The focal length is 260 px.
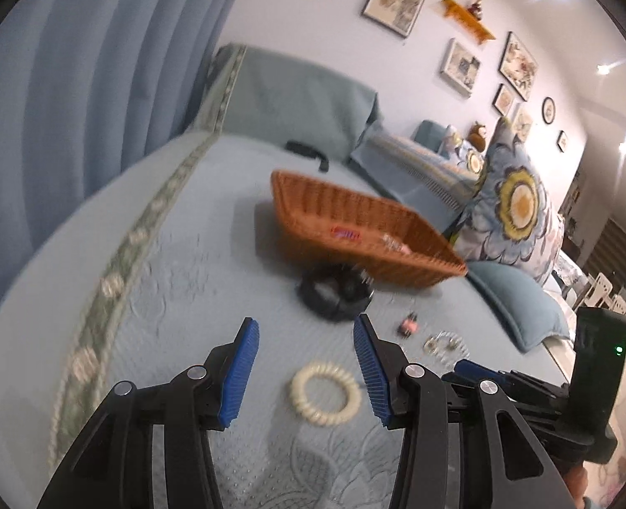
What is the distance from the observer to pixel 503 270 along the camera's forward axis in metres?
0.483

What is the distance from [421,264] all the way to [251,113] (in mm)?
1015

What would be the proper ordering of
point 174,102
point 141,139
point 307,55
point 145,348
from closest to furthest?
1. point 145,348
2. point 141,139
3. point 174,102
4. point 307,55

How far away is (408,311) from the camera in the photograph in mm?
303

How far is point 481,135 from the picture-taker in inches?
54.08

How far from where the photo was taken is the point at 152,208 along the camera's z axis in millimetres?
302

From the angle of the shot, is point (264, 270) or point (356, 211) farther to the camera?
point (356, 211)

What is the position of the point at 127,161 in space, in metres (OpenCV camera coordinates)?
(-0.491, -0.252, 0.520)

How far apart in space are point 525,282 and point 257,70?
1242mm

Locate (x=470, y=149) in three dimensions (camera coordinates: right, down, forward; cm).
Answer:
(92.5, -61.8, 121.4)

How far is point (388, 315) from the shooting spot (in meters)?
0.283

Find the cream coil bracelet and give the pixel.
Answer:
(326, 391)

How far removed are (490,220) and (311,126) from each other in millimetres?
877

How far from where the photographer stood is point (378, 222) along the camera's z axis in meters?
0.452

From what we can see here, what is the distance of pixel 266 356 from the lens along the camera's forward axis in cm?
18.9

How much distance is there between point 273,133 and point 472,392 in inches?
45.62

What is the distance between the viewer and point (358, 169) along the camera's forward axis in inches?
42.79

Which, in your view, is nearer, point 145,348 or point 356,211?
point 145,348
